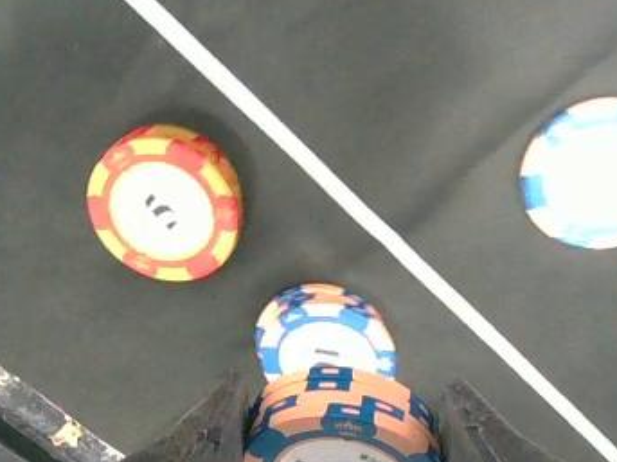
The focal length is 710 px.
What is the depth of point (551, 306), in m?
0.205
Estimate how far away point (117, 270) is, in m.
0.215
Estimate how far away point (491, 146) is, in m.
0.183
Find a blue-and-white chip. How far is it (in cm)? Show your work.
Position in the image: (607, 173)
Edge pixels: (606, 97), (606, 248)
Size in pixels = 248 − 97 = 151 px
Actual size ≈ 4.0 cm
Distance from the camera = focal length × actual size ÷ size in pixels = 710 × 4.0 ÷ 151 = 18.8 cm
